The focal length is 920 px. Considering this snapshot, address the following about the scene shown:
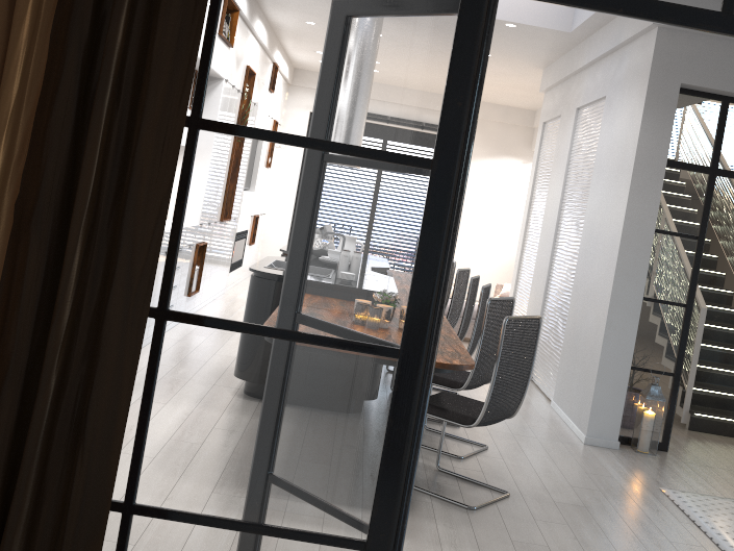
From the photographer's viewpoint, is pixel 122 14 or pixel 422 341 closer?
pixel 122 14

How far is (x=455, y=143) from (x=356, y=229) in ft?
1.15

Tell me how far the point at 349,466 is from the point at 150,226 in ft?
2.88

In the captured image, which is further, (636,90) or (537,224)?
(537,224)

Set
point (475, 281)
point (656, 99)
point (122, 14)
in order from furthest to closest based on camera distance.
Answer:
point (475, 281) > point (656, 99) > point (122, 14)

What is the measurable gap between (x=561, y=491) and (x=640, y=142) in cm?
263

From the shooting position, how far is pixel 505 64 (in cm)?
1083

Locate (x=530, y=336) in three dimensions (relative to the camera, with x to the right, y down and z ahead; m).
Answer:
(0.89, 0.33, 5.05)

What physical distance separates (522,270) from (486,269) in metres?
4.50

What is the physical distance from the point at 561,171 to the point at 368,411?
6999 millimetres

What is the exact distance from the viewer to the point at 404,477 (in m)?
2.50

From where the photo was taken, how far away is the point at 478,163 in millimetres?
14903

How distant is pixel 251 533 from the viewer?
2.53m

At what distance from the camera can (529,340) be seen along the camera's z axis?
5.05 m

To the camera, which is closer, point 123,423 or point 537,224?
point 123,423

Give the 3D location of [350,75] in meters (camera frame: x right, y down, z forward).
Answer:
(-0.04, -0.53, 2.43)

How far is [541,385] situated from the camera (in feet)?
28.1

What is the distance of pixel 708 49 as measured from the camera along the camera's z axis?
21.4ft

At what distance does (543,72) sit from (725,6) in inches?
337

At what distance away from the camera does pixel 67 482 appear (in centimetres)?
215

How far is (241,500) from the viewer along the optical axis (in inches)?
99.3

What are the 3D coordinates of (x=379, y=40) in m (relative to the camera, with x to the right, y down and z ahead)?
(0.03, -0.63, 2.42)

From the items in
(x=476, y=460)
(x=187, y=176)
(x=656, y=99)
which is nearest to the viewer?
(x=187, y=176)
